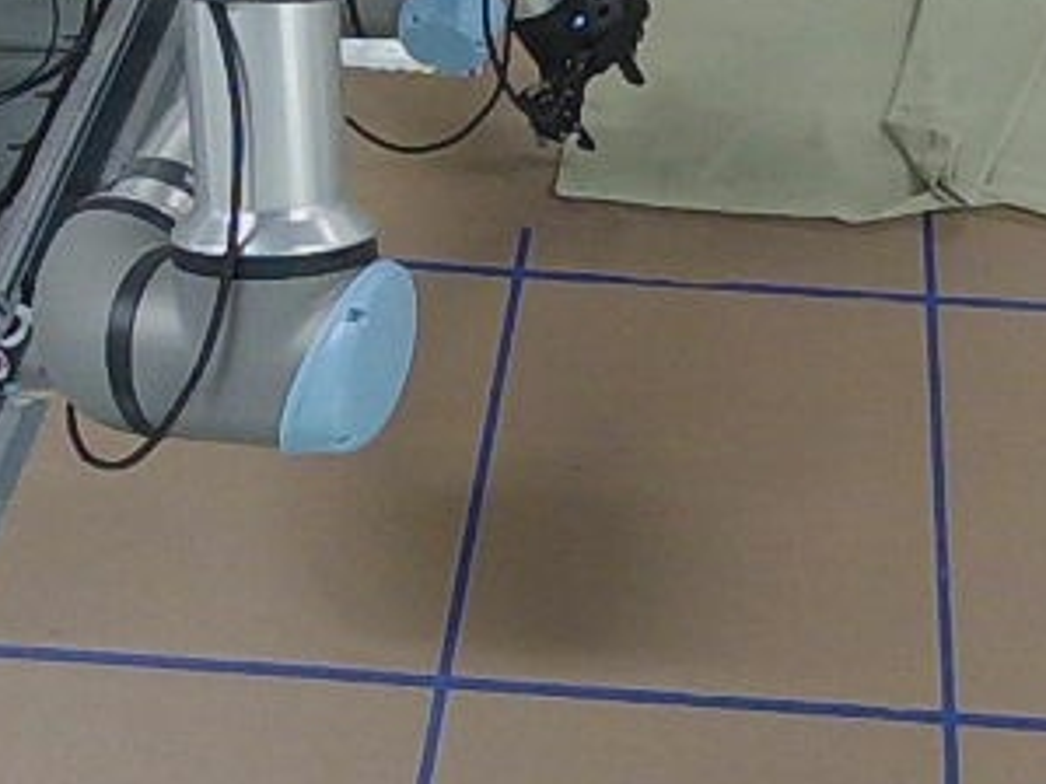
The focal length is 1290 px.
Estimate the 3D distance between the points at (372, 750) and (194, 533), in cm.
25.2
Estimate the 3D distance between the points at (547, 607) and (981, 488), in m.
0.39
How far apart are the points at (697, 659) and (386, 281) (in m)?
0.45
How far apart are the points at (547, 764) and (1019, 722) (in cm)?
36.6
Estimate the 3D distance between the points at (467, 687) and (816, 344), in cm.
43.9
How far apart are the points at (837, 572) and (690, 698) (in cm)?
16.2
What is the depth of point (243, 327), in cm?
71.5
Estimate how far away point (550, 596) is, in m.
1.06
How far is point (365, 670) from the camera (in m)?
1.03
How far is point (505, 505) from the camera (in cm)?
111.1
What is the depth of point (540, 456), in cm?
113.8
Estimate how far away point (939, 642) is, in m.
1.04
